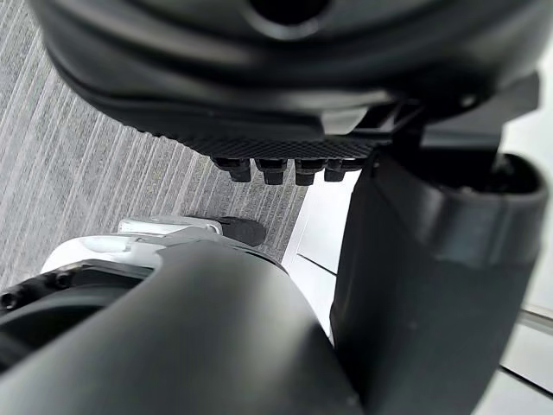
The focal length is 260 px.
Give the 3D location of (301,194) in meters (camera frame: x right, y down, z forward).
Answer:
(0.037, -0.066, 0.655)

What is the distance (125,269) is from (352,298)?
0.105m

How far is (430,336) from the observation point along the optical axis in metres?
0.046

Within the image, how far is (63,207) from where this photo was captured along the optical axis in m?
0.526

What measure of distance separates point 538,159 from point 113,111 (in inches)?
8.32

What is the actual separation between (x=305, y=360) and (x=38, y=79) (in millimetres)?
726

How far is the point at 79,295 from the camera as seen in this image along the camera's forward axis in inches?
3.62

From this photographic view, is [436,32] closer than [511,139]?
Yes

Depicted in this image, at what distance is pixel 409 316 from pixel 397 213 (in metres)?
0.019

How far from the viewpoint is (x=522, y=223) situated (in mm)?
37

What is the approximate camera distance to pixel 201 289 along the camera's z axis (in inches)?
2.74

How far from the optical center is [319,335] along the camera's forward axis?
0.070 meters

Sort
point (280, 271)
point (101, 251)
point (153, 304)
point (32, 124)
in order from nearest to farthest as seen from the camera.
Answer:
point (153, 304) → point (280, 271) → point (101, 251) → point (32, 124)

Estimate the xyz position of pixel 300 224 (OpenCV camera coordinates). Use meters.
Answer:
(0.031, 0.008, 0.614)

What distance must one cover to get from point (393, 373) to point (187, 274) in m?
0.059

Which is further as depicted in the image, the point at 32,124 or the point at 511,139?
the point at 32,124

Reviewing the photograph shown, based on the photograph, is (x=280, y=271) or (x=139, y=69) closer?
(x=139, y=69)

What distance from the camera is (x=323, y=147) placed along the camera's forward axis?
7.1 centimetres

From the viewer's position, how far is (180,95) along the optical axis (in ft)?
0.169

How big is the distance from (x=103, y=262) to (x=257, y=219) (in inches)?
19.92

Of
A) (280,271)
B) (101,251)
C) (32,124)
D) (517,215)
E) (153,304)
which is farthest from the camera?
(32,124)

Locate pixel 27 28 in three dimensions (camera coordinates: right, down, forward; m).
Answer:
(-0.511, -0.377, 0.482)

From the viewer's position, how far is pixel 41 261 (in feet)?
1.725
